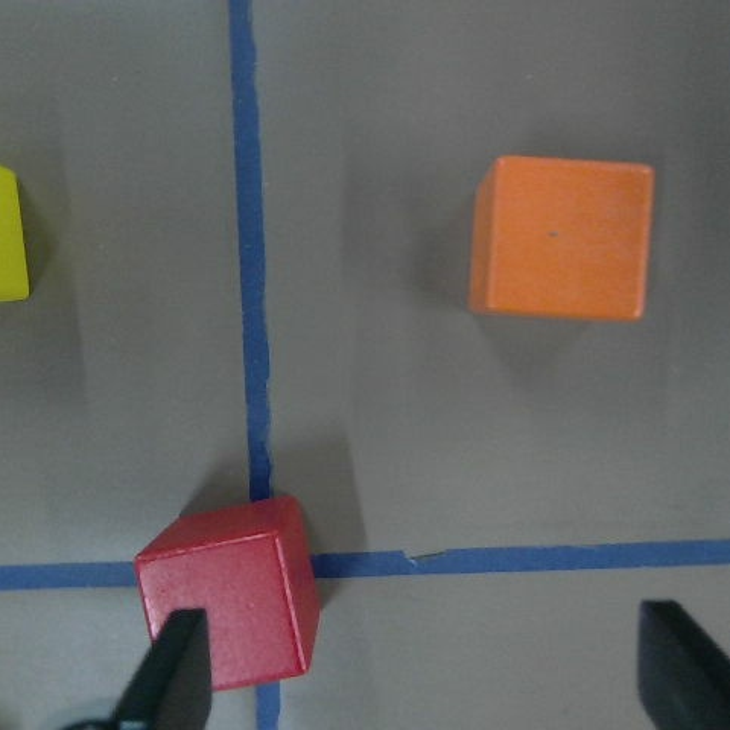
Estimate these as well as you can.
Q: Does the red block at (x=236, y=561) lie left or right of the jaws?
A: The red block at (x=236, y=561)? left.
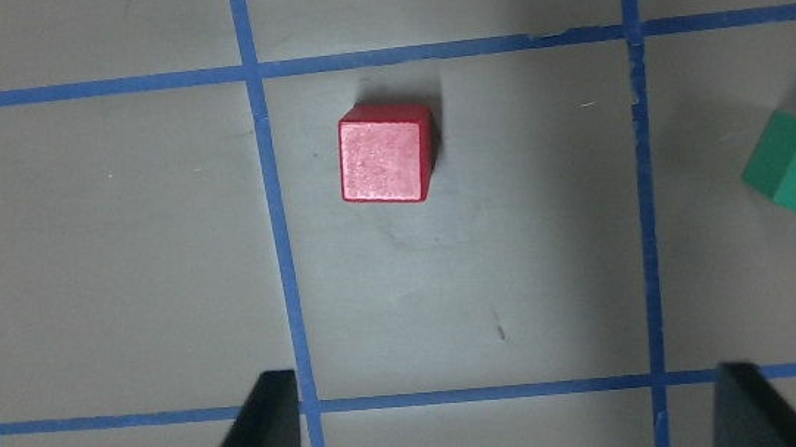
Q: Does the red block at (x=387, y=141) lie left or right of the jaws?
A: The red block at (x=387, y=141)? left.
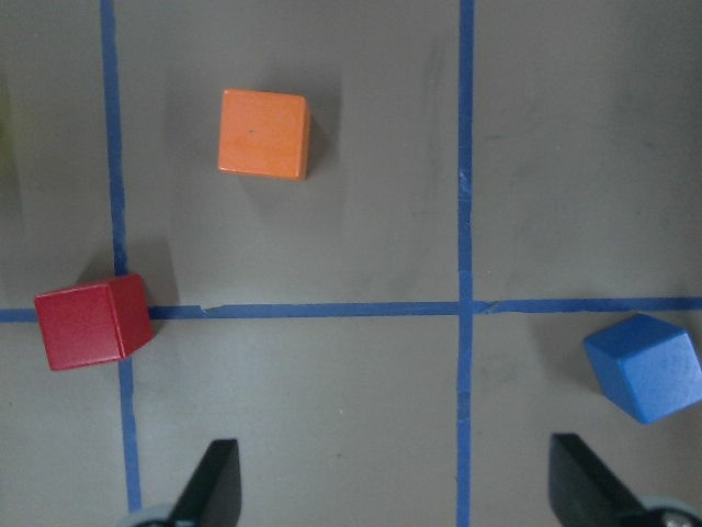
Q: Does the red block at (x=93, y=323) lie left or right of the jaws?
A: The red block at (x=93, y=323)? left.
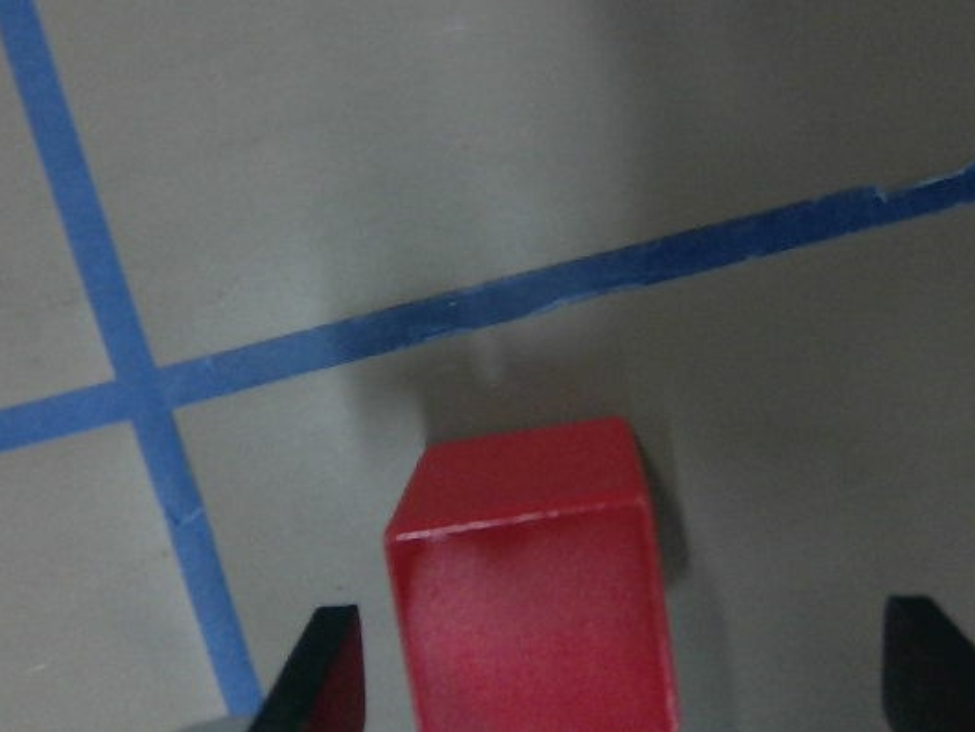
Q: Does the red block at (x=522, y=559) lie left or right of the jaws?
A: The red block at (x=522, y=559)? left.
